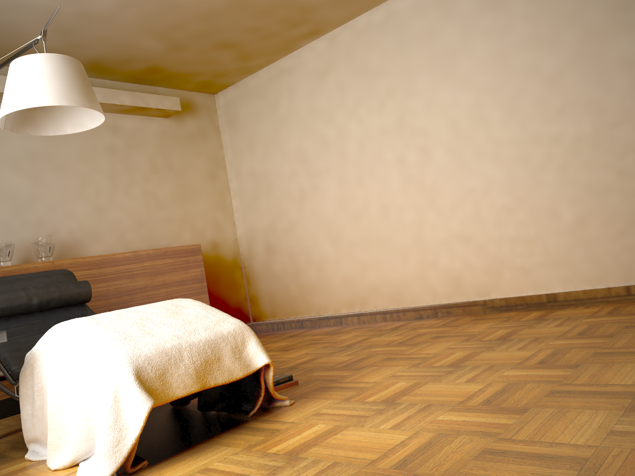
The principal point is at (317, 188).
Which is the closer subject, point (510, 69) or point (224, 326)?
point (224, 326)

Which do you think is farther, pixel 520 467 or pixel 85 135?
pixel 85 135

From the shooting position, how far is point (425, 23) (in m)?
4.10

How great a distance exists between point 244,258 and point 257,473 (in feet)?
13.1

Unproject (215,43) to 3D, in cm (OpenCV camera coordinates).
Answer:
(-84, -120, 451)

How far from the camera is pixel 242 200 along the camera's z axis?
5.50 meters

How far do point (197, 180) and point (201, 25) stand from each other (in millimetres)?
1687

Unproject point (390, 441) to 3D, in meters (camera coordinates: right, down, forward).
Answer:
(0.22, 0.75, 1.62)

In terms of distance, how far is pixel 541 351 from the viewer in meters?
2.40

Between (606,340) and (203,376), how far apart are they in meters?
1.73

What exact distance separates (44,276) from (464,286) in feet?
9.00

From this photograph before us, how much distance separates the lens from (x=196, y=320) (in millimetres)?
2215

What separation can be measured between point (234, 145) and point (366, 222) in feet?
5.91

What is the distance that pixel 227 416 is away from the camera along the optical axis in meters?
2.29

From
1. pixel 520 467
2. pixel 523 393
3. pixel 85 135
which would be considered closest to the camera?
pixel 520 467

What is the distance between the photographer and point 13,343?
2.66 meters

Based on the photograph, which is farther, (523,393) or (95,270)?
(95,270)

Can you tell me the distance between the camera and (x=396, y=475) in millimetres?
1373

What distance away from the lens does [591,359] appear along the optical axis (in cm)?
212

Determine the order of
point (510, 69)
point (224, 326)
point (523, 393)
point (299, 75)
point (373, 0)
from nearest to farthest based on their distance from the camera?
point (523, 393) < point (224, 326) < point (510, 69) < point (373, 0) < point (299, 75)

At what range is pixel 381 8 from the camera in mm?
4352

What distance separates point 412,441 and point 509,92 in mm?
2711

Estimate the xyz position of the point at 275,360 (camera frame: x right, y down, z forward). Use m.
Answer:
(-0.27, 1.09, 3.48)
